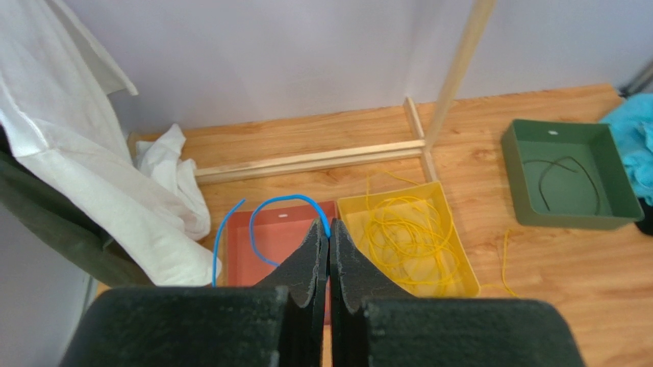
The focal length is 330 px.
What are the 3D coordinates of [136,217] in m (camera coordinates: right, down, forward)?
(-0.161, 0.026, 0.273)

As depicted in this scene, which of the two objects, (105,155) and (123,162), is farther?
(123,162)

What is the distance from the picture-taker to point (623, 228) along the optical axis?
0.59 meters

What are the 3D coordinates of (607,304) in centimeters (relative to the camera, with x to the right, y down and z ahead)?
(45.1, 19.3, 53.5)

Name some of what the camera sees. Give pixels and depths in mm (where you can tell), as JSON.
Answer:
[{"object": "tray", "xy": [283, 237], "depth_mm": 599}, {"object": "thin blue cable", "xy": [280, 200]}]

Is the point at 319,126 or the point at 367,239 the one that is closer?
the point at 367,239

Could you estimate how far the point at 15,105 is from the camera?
20.1cm

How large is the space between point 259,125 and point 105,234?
1.466ft

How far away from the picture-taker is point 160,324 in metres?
0.03

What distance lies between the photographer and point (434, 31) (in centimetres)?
58.1

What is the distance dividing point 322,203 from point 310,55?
0.872 feet

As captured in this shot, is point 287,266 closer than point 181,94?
Yes

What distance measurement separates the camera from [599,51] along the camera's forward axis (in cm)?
67.0

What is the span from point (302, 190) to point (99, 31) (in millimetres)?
413

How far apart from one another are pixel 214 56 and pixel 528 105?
26.19 inches

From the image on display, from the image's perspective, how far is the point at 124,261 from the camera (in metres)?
0.33

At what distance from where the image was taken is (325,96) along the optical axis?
0.69m

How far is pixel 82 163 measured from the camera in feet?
0.77
